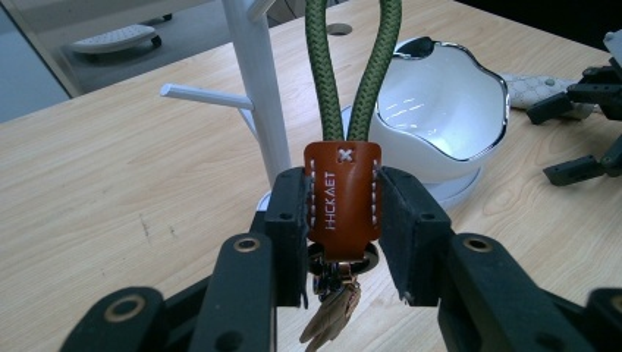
The range from the camera to pixel <151, 185> is thirty-three centimetres.
The estimated distance from pixel <135, 241> to the keychain at <342, 192> is twenty-six centimetres.
In camera coordinates, the keychain at <342, 192> has a depth of nine centimetres.
Seen from the camera, pixel <135, 241> lies at a depth of twenty-nine centimetres.
The actual distance between pixel <151, 185> and pixel <40, 276> is close to twelve centimetres.
Relative to the camera, pixel <148, 78> sits at a depth of forty-seven centimetres.
